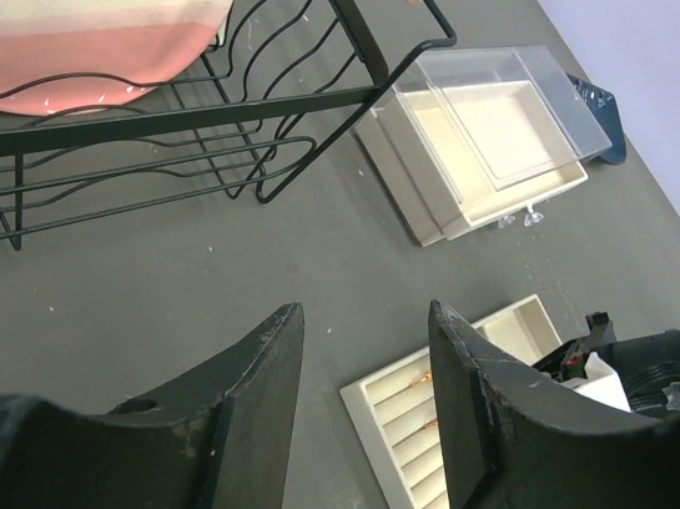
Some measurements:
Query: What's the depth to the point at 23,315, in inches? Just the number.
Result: 11.0
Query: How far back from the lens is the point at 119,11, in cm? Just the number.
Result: 30.8
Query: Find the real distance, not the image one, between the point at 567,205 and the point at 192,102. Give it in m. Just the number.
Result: 0.469
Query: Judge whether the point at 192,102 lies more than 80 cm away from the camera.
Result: no
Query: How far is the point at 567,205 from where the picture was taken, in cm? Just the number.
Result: 61.3
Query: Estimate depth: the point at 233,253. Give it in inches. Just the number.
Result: 14.2
